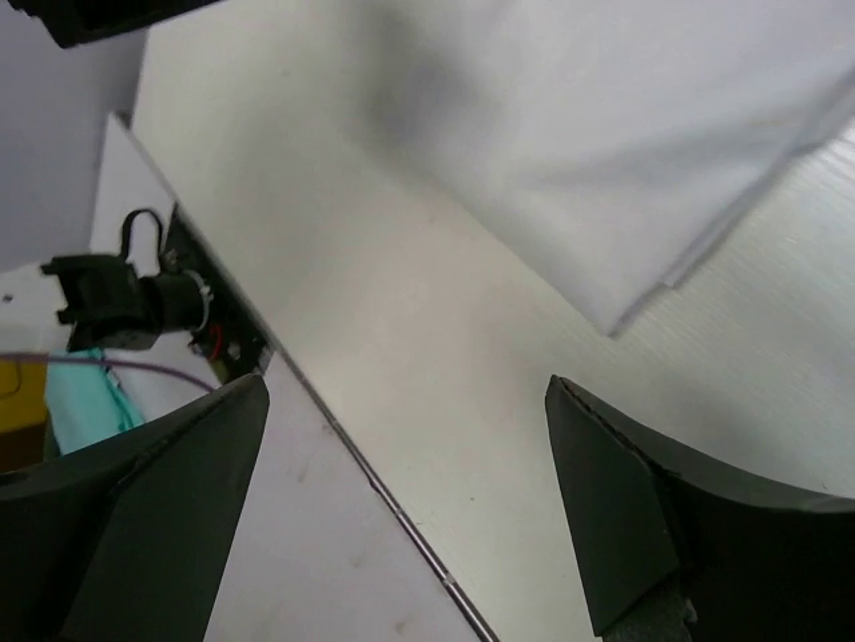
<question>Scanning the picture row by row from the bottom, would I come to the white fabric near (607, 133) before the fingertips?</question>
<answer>No.</answer>
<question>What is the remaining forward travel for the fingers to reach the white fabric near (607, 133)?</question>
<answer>17.7 cm.</answer>
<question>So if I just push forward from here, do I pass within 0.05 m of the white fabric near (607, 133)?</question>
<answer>No.</answer>
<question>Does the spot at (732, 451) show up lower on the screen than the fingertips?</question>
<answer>Yes.</answer>
